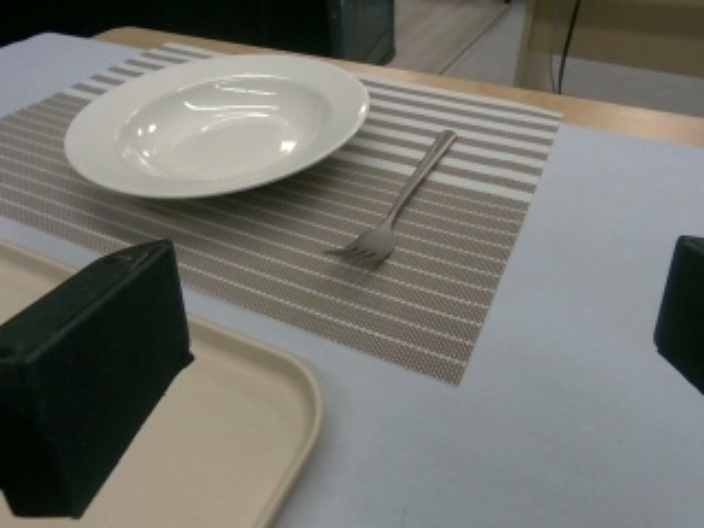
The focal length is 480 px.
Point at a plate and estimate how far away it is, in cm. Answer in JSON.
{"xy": [221, 124], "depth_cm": 39.0}
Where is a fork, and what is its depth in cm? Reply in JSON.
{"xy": [368, 247], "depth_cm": 28.9}
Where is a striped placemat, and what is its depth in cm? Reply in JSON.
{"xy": [401, 311], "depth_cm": 25.3}
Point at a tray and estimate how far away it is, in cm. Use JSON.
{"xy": [210, 467], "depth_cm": 19.1}
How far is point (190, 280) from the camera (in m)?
0.272
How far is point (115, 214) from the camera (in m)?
0.318
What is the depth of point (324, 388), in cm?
22.1
